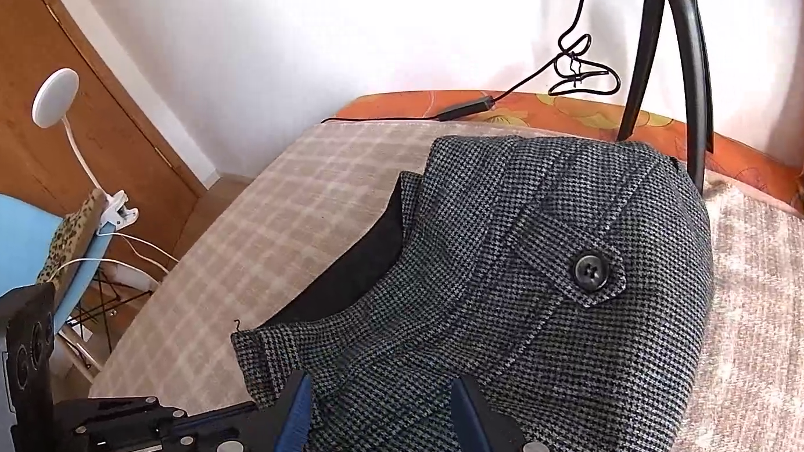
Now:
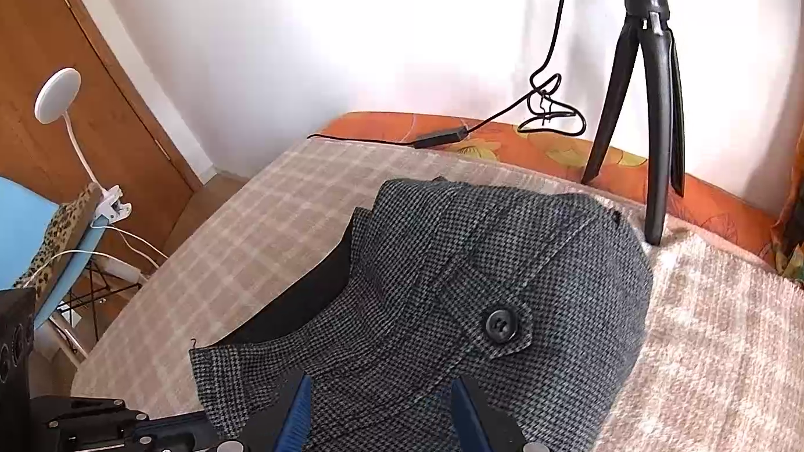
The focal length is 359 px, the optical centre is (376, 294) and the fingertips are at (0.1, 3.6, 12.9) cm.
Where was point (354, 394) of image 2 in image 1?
[435, 366]
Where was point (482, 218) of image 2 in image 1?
[550, 165]
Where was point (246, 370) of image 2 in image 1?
[302, 353]
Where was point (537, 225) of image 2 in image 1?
[607, 170]
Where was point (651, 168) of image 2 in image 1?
[689, 120]
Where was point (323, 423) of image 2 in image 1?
[407, 402]
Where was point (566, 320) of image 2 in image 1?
[656, 259]
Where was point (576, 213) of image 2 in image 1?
[640, 157]
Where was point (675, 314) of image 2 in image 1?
[729, 261]
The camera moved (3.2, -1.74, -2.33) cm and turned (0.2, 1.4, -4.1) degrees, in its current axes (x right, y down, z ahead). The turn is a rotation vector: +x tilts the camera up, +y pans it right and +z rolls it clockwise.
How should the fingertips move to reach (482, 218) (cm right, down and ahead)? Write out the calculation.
Same point in image 1: (550, 165)
Lens distortion: too large to triangulate
Depth by eye ~ 18.6 cm
Right of the camera ~ 5.7 cm
Down from the camera ~ -4.2 cm
From the fingertips = (right, down, depth) - fingertips = (5.7, -4.2, 18.6) - (0.1, 3.6, 12.9) = (5.6, -7.8, 5.7) cm
Would the fingertips close on that exact spot? no
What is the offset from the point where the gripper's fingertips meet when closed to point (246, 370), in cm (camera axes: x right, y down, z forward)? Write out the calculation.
Same point in image 1: (302, 353)
Lens distortion: too large to triangulate
Depth by eye ~ 18.9 cm
Right of the camera ~ -7.3 cm
Down from the camera ~ 4.3 cm
From the fingertips = (right, down, depth) - fingertips = (-7.3, 4.3, 18.9) - (0.1, 3.6, 12.9) = (-7.4, 0.7, 6.0) cm
Would the fingertips close on that exact spot? no
